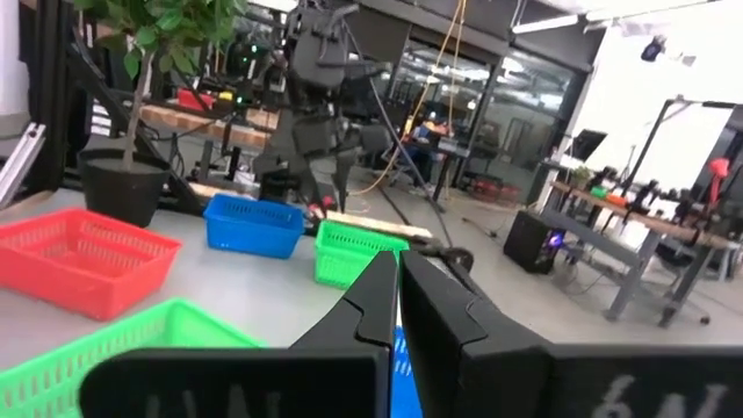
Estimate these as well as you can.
Sideways move to line up with the red basket located at <73, 272>, please. Measure in metres.
left by 0.321

Report the distance the red basket located at <73, 272> lies ahead of the fingertips along the gripper's heading. Measure in metres. Just the number.
0.242

